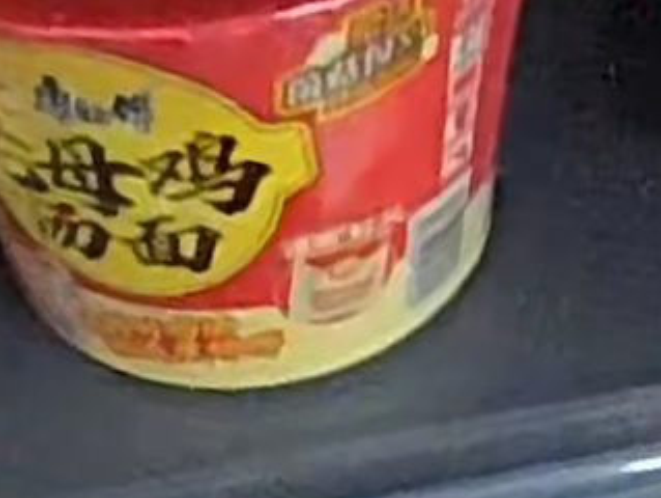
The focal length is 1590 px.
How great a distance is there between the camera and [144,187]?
26.9 cm

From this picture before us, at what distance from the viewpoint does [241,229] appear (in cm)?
27.7

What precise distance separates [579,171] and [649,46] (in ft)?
0.098

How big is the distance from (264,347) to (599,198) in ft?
0.268

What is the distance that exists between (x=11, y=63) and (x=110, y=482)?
0.103 metres

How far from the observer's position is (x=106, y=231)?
282mm

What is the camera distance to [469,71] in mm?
279

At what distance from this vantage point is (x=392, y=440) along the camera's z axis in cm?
33.2

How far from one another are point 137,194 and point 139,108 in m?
0.021

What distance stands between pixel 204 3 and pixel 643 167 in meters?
0.126

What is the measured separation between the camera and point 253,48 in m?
0.240

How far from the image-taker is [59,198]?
0.280 m

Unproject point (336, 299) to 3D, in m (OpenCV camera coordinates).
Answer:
(0.001, 0.010, 0.301)

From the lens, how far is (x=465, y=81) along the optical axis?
0.279m

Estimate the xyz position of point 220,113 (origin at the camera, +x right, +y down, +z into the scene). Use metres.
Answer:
(-0.018, -0.022, 0.253)

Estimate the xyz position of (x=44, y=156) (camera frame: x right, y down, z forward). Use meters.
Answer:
(-0.049, -0.016, 0.272)

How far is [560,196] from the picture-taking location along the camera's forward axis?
34.0cm
